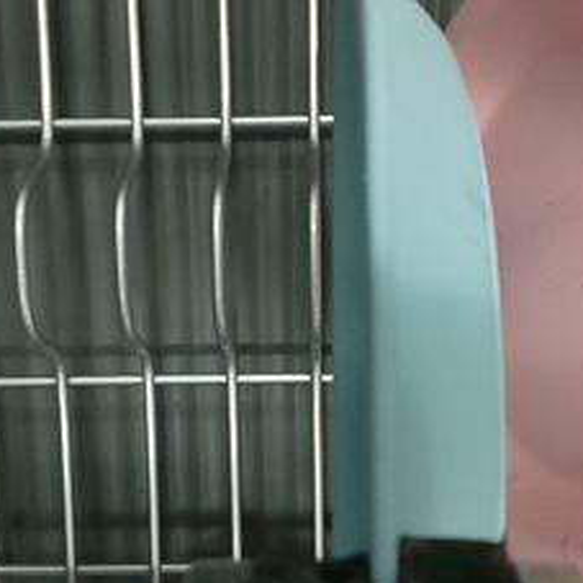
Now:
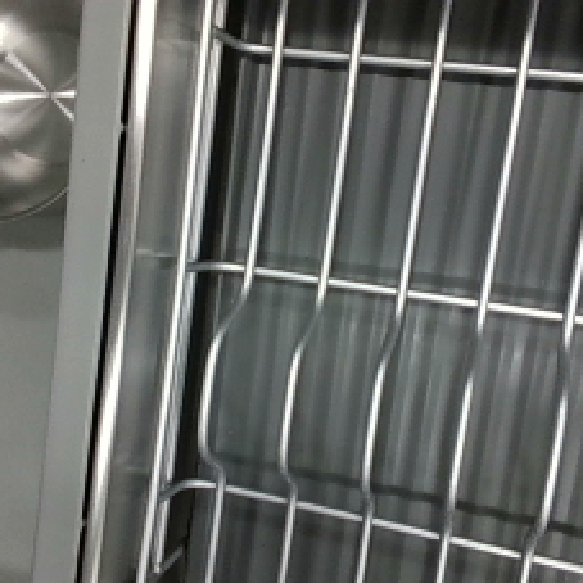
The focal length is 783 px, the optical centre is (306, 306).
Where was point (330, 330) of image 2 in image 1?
out of view
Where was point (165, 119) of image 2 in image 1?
out of view
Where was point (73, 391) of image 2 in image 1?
out of view
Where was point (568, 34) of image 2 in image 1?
out of view
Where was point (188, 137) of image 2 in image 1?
out of view
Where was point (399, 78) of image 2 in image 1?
out of view
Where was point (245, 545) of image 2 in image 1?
out of view
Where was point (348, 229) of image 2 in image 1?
out of view
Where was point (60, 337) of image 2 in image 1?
out of view
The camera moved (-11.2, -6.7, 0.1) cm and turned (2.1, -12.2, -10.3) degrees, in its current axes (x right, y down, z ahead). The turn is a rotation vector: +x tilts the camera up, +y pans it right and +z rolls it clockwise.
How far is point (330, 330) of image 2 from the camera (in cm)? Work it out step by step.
Match in image 1: out of view, so can't triangulate
Depth: about 32.4 cm
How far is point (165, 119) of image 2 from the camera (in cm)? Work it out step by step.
Match in image 1: out of view, so can't triangulate
Depth: about 26.4 cm
